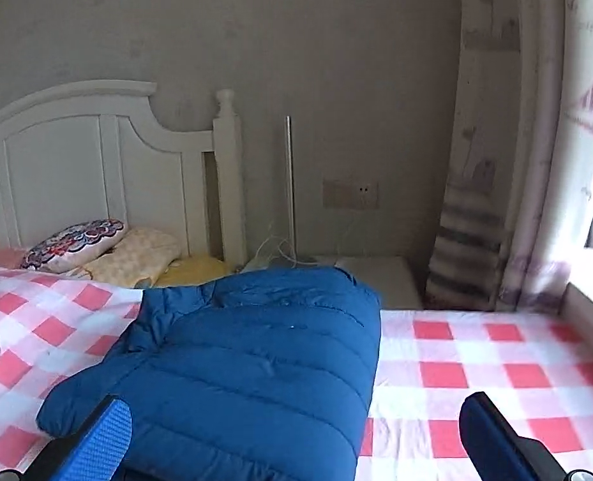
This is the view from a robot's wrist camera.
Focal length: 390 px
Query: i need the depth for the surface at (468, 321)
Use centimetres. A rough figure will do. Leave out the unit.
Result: 56
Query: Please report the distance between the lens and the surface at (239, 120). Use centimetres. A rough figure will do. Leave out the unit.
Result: 125
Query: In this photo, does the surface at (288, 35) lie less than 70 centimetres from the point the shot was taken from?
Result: No.
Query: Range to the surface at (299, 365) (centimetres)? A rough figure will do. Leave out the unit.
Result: 31
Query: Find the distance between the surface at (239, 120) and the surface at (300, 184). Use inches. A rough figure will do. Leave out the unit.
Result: 12
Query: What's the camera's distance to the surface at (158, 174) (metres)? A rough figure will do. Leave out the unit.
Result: 1.30
